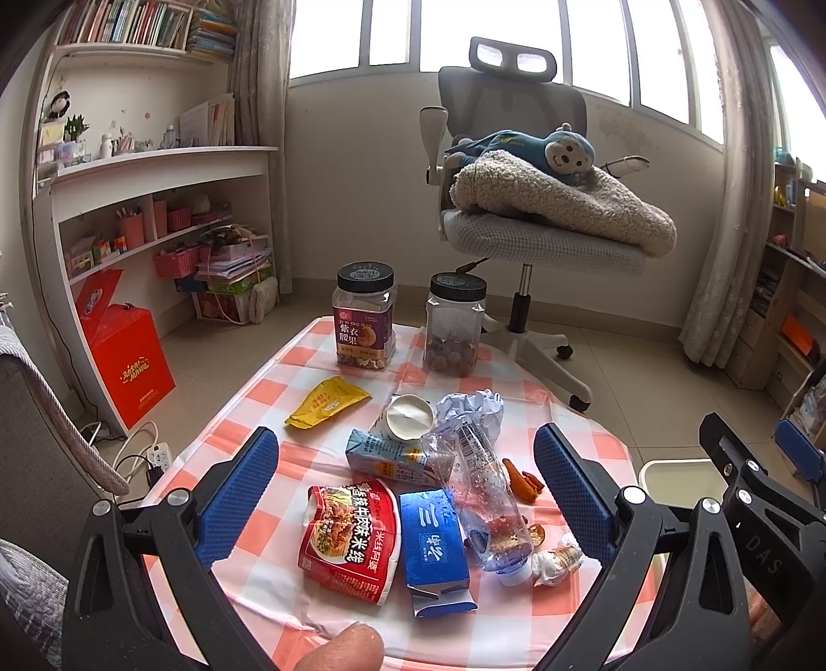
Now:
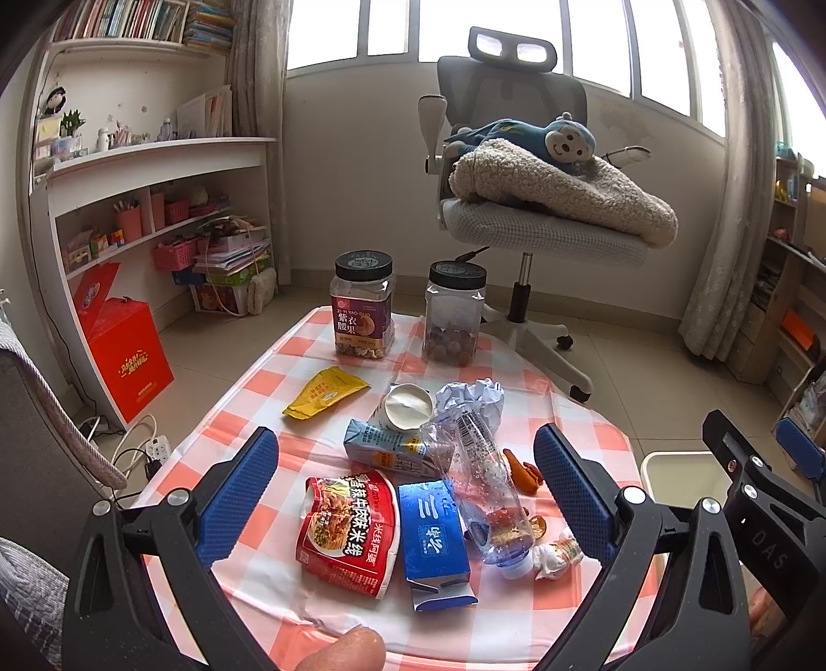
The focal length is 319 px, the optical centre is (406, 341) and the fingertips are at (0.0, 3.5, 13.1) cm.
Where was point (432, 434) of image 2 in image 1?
[432, 444]
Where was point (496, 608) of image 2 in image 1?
[495, 614]
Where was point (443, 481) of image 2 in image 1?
[443, 490]
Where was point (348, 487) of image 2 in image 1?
[350, 496]
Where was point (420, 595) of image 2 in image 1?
[420, 601]
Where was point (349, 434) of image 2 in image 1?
[351, 444]
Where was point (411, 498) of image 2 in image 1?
[412, 507]
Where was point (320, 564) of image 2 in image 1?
[322, 571]
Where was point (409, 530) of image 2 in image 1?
[410, 538]
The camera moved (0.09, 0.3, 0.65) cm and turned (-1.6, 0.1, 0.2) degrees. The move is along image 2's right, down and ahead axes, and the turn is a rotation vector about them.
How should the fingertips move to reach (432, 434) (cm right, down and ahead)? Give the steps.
In image 1: (432, 444)
Lens distortion: small
Without the rotation = (432, 444) rotated by (1.6, -0.1, -0.2) degrees = (432, 434)
Disparity in x = 432 − 432 = 0 px, too small to triangulate
Depth by eye ≈ 31.3 cm
Right of the camera ≈ 2.6 cm
Down from the camera ≈ 9.4 cm
From the fingertips = (right, down, depth) − fingertips = (2.6, 9.4, 31.3) − (0.0, 3.5, 13.1) = (2.6, 5.9, 18.2) cm
Would closing now pinch that exact spot? no
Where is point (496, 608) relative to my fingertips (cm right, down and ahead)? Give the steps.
In image 1: (495, 614)
Lens distortion: too large to triangulate
Depth by eye ≈ 20.7 cm
Right of the camera ≈ 8.3 cm
Down from the camera ≈ 24.5 cm
From the fingertips = (right, down, depth) − fingertips = (8.3, 24.5, 20.7) − (0.0, 3.5, 13.1) = (8.3, 21.0, 7.6) cm
Would closing now pinch that exact spot? no
